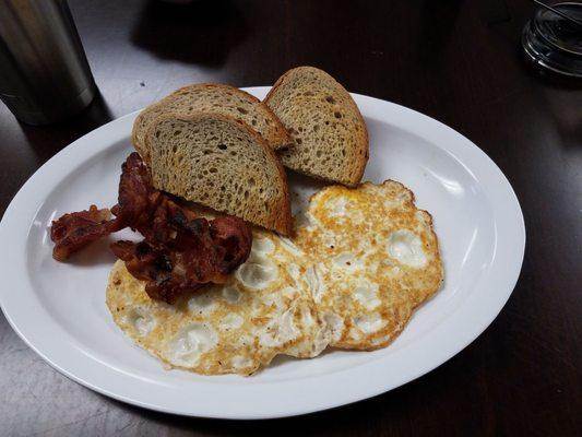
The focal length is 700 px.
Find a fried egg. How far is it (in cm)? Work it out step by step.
Location: (296, 288)
Edges: (135, 341), (437, 243)
Apparent size = √((437 − 135)² + (341 − 243)²) = 318 px
True size ≈ 18.2 cm
Depth = focal length × true size ÷ apparent size = 700 × 18.2 ÷ 318 = 40.1 cm
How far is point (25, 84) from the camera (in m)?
0.51
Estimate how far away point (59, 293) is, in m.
0.41
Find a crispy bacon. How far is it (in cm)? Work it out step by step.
Location: (165, 236)
Edges: (64, 214), (244, 260)
Apparent size = √((244 − 64)² + (260 − 214)²) = 186 px
True size ≈ 10.5 cm
Depth = focal length × true size ÷ apparent size = 700 × 10.5 ÷ 186 = 39.5 cm
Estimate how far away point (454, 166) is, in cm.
46.2
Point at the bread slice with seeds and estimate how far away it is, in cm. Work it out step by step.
Location: (213, 105)
Edges: (141, 111), (274, 115)
Apparent size = √((274 − 141)² + (115 − 111)²) = 133 px
True size ≈ 8.7 cm
Depth = focal length × true size ÷ apparent size = 700 × 8.7 ÷ 133 = 45.8 cm
